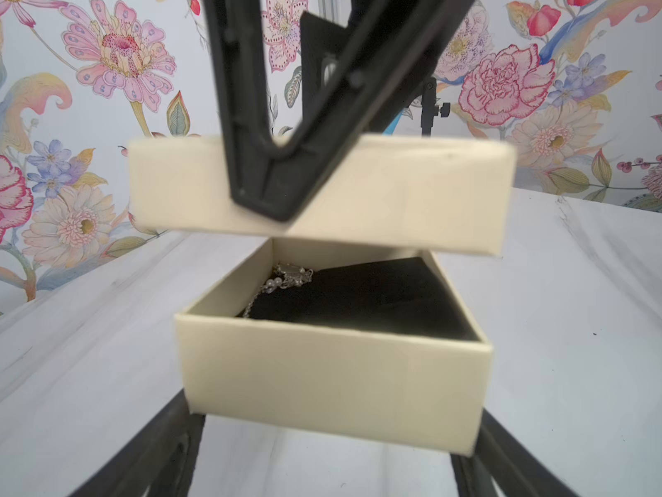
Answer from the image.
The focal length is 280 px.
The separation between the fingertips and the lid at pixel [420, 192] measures 7 cm.
